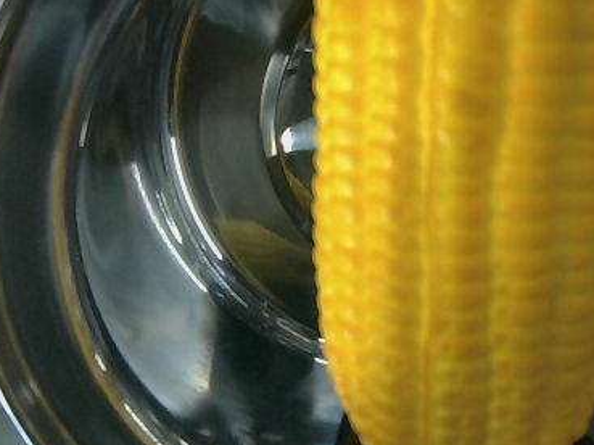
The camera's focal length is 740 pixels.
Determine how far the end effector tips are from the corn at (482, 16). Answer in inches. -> 4.1 in
